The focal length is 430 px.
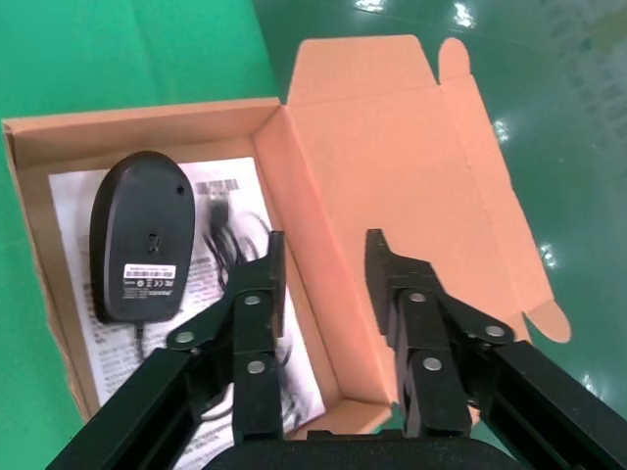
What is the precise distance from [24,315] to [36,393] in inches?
1.70

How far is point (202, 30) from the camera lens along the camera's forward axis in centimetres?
34.9

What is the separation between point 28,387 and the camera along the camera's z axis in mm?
227

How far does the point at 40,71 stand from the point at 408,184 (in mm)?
269

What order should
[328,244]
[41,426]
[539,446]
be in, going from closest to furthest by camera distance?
1. [539,446]
2. [41,426]
3. [328,244]

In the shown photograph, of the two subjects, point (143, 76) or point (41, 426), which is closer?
point (41, 426)

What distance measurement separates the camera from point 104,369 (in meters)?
0.25

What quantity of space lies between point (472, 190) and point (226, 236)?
0.22 m

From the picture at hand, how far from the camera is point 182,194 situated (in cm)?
25.9

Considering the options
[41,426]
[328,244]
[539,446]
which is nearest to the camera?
[539,446]

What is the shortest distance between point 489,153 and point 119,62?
32.5 cm

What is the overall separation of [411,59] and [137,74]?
0.23 meters

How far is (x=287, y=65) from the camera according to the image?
1.282 ft

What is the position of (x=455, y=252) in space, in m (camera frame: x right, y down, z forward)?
(0.116, 0.014, 0.354)

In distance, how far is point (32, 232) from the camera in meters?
0.24

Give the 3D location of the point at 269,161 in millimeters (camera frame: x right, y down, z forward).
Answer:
(-34, -57, 329)

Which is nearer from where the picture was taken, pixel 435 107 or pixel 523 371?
pixel 523 371

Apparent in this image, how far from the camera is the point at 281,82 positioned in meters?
0.38

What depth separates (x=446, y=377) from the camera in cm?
8.9

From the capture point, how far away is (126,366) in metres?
0.25

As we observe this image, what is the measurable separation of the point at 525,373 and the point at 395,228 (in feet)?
0.78

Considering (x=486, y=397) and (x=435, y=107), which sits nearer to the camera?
(x=486, y=397)

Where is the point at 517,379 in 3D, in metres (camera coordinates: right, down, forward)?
(0.044, 0.031, 0.092)
